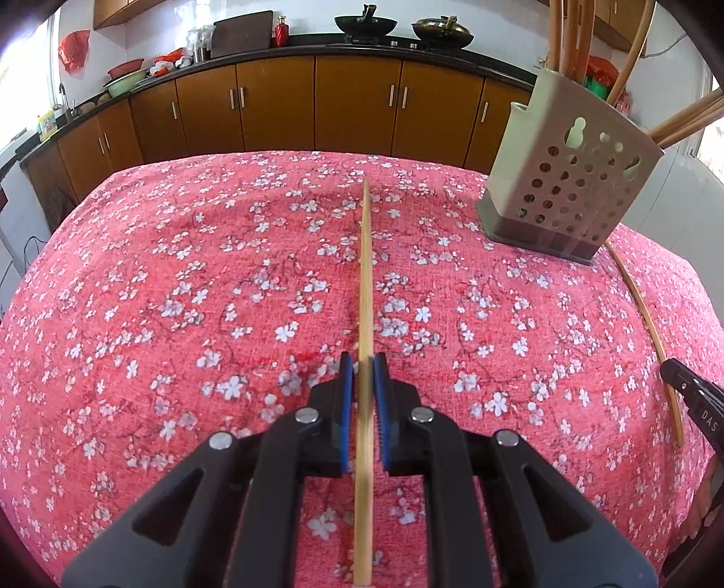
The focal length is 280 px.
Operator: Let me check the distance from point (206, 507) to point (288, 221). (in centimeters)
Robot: 18.4
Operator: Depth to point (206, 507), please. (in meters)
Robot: 0.039
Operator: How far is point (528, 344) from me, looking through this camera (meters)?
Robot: 0.141
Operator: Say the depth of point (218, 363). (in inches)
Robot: 4.8
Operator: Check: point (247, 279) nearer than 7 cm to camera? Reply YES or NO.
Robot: NO
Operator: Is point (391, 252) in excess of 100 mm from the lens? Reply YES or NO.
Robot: YES
